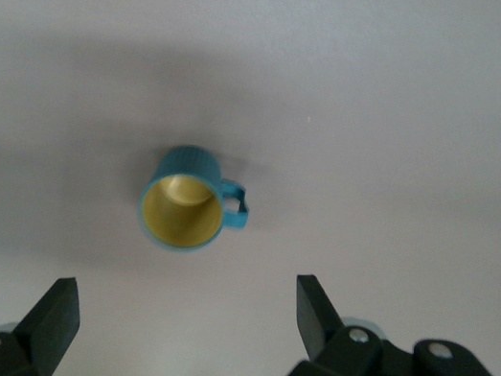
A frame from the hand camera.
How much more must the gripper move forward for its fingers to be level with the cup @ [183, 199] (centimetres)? approx. 27.9 cm
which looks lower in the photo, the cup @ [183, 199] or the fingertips the fingertips
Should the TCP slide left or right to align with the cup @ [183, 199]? left
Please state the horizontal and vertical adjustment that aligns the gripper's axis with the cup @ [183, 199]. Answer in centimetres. left 2.1 cm, down 3.6 cm
